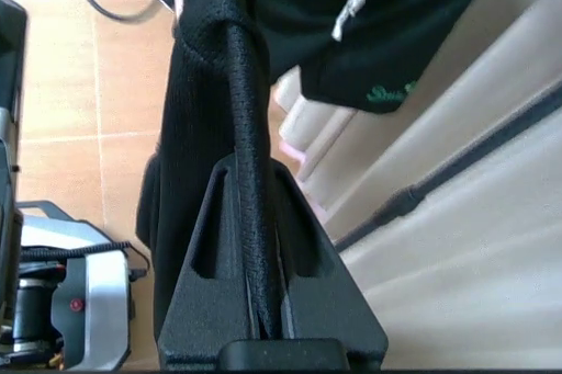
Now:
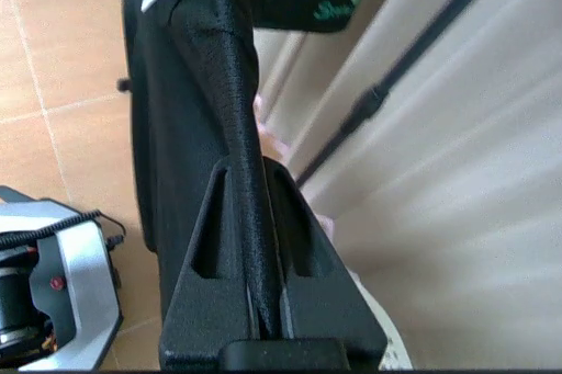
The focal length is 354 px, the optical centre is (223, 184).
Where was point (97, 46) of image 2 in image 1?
[159, 84]
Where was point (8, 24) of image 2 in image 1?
[85, 53]
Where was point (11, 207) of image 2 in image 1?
[51, 223]
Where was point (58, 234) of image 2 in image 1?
[88, 257]
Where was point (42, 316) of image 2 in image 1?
[55, 333]
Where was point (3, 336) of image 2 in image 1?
[17, 345]
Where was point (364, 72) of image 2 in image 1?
[410, 156]
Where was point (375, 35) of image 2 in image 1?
[425, 124]
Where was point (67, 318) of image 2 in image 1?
[78, 340]
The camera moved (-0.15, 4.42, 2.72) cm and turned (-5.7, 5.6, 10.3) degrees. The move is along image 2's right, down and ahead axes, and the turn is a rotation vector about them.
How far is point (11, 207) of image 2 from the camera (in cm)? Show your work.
In image 1: (51, 223)
Lens distortion: small
Corrected for the turn = (51, 223) rotated by (5.7, -5.6, -10.3) degrees = (15, 223)
Disparity in y = 223 − 207 = 16 px
Pixels from centre = 223 − 184 = 39 px
Depth = (focal length × move down − pixels from centre × move ahead) ÷ disparity = (354 × 4.42 − 39 × 2.72) ÷ 16 = (1564.68 − 106.08) ÷ 16 = 1458.6 ÷ 16 = 91.2 cm
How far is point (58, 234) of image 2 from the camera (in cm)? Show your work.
In image 1: (88, 257)
Lens distortion: small
Corrected for the turn = (88, 257) rotated by (5.7, -5.6, -10.3) degrees = (63, 250)
Disparity in y = 250 − 234 = 16 px
Pixels from centre = 250 − 184 = 66 px
Depth = (focal length × move down − pixels from centre × move ahead) ÷ disparity = (354 × 4.42 − 66 × 2.72) ÷ 16 = (1564.68 − 179.52) ÷ 16 = 1385.16 ÷ 16 = 86.6 cm
